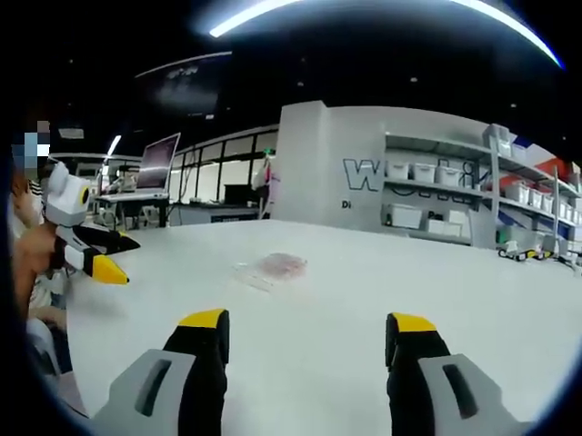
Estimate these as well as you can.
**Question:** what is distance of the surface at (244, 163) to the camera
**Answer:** roughly 4.12 metres

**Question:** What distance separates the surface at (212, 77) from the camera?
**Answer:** roughly 1.98 metres

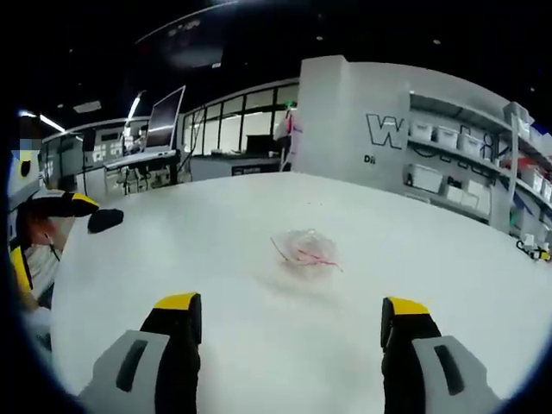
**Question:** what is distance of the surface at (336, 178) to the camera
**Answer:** roughly 2.70 metres

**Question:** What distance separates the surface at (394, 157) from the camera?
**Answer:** roughly 2.19 metres

